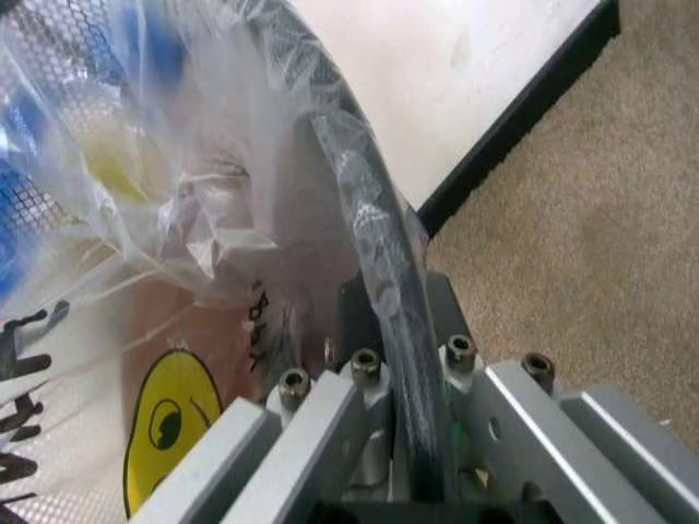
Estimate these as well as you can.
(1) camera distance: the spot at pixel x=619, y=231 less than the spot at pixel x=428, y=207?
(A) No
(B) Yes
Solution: B
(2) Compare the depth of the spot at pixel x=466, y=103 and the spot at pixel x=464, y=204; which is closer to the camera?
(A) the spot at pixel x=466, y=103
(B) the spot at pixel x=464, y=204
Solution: A
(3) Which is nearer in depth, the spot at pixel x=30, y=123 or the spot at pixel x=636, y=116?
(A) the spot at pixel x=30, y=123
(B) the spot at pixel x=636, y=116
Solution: A
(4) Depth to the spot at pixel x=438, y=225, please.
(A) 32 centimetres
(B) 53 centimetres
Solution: B
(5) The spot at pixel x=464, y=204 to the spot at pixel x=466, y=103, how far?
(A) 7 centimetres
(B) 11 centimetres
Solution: B
